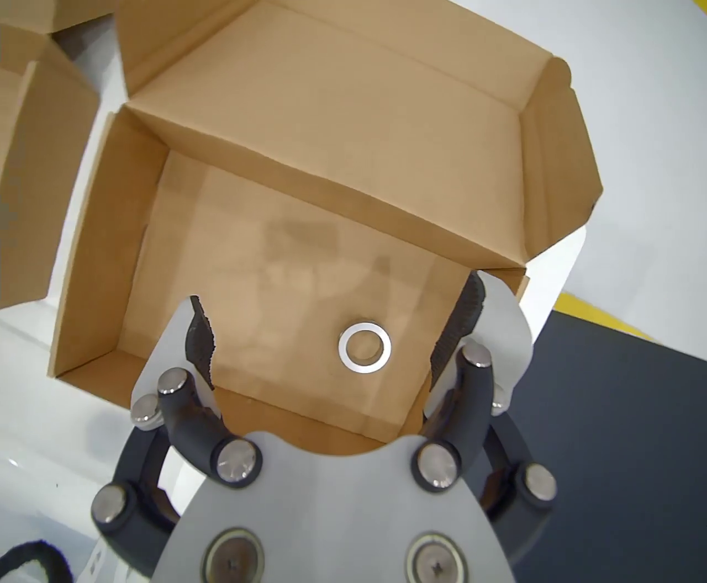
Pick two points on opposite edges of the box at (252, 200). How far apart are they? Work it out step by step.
Physical span ≈ 31.8 cm
Edges: (94, 170), (534, 255)
Apparent span = sqrt((534 - 94)^2 + (255 - 170)^2) = 448 px
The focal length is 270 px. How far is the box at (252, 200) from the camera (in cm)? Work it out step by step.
Distance from the camera = focal length * physical span / apparent span = 270 * 31.8 / 448 = 19.2 cm
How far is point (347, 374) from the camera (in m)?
0.266
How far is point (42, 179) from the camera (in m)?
0.213
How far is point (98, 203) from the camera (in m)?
0.185
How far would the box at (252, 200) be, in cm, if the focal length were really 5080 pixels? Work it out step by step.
Distance from the camera = focal length * physical span / apparent span = 5080 * 31.8 / 448 = 360.6 cm
